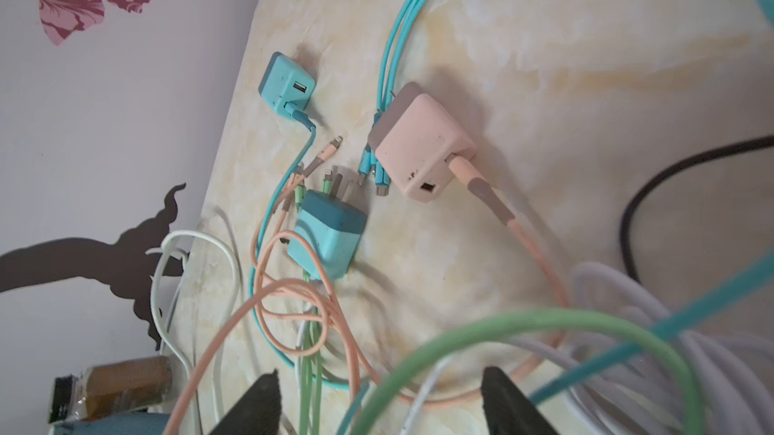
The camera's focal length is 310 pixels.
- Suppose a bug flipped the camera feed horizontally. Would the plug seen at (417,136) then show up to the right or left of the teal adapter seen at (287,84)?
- Left
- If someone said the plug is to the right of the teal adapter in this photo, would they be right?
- Yes
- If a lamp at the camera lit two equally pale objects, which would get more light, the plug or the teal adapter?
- The plug
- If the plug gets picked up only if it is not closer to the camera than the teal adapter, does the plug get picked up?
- No
